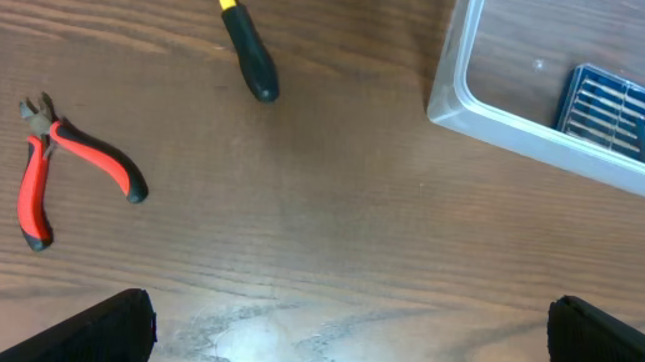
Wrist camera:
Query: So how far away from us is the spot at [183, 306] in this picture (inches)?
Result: Approximately 12.2 inches
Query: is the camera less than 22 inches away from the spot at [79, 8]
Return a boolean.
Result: True
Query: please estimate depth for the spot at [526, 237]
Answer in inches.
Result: Approximately 12.9 inches
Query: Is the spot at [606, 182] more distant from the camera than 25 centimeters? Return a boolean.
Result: True
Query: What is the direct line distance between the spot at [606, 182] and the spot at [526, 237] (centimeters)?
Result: Approximately 8.4 centimeters
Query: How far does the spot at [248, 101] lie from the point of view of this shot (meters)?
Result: Approximately 0.321 meters
